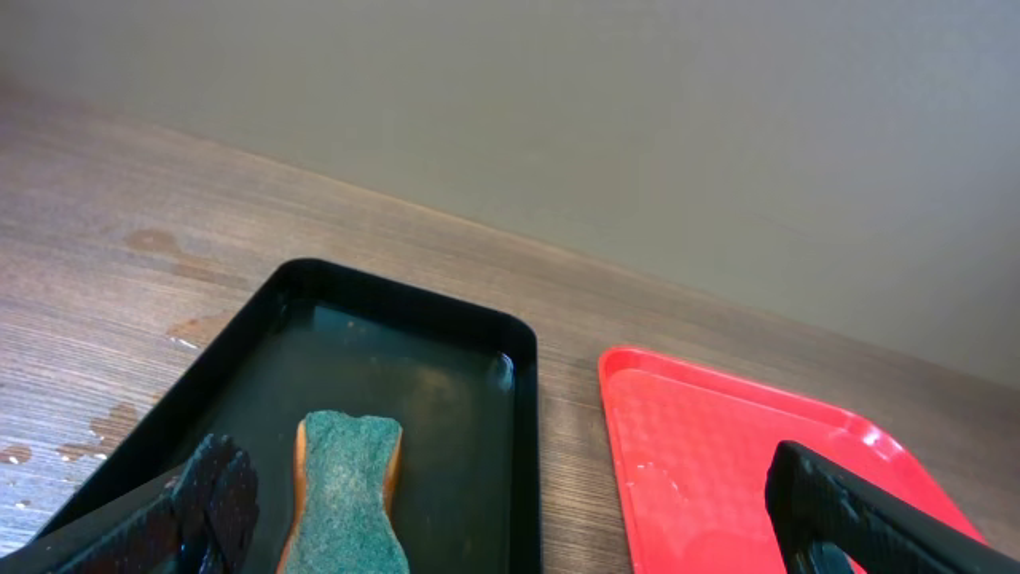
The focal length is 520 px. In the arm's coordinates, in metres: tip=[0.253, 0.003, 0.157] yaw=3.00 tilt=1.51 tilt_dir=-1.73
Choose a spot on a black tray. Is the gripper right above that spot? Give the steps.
Black tray: pixel (345, 342)
Where the gripper would land: below the picture
Error right in the picture ≈ -0.070 m
Error up in the picture ≈ 0.226 m
Picture right, in the arm's axes = (cos(yaw), sin(yaw)) = (cos(3.00), sin(3.00)) = (-0.990, 0.141)
Picture up, in the arm's axes = (-sin(yaw), cos(yaw)) = (-0.141, -0.990)
Move = error right × picture right + error up × picture up = -0.070 × (-0.990, 0.141) + 0.226 × (-0.141, -0.990) = (0.037, -0.234) m
Target = tip + move = (0.253, 0.003) + (0.037, -0.234) = (0.290, -0.231) m
Length of the move = √(0.037² + (-0.234)²) = 0.237 m
Lined up (within 0.02 m)? 0.237 ≥ 0.02, so no
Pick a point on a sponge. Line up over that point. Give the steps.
Sponge: pixel (341, 541)
Where the gripper would land: below the picture
Error right in the picture ≈ -0.029 m
Error up in the picture ≈ 0.068 m
Picture right, in the arm's axes = (cos(yaw), sin(yaw)) = (cos(3.00), sin(3.00)) = (-0.990, 0.141)
Picture up, in the arm's axes = (-sin(yaw), cos(yaw)) = (-0.141, -0.990)
Move = error right × picture right + error up × picture up = -0.029 × (-0.990, 0.141) + 0.068 × (-0.141, -0.990) = (0.019, -0.071) m
Target = tip + move = (0.253, 0.003) + (0.019, -0.071) = (0.272, -0.068) m
Length of the move = √(0.019² + (-0.071)²) = 0.073 m
Lined up to begin with (within 0.02 m)? 0.073 ≥ 0.02, so no
